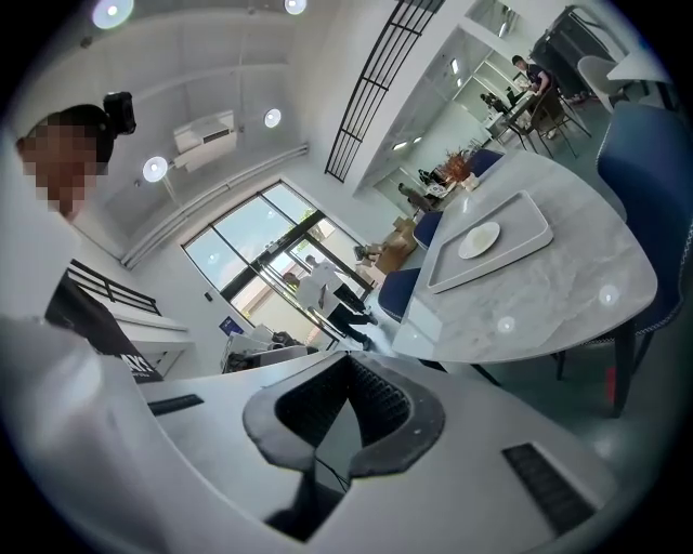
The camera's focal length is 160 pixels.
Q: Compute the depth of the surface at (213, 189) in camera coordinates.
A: roughly 3.00 m
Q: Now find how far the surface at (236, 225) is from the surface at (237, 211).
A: roughly 0.47 m
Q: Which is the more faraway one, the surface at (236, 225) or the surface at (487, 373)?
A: the surface at (236, 225)
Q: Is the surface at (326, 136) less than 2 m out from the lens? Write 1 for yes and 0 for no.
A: 0
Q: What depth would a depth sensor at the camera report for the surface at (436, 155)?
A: roughly 4.44 m
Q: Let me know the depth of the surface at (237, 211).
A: roughly 3.74 m
